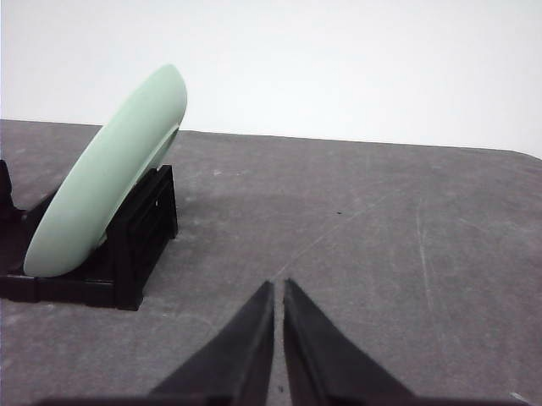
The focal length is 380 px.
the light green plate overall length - 17cm
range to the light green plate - 24cm
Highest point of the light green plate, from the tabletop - 17cm
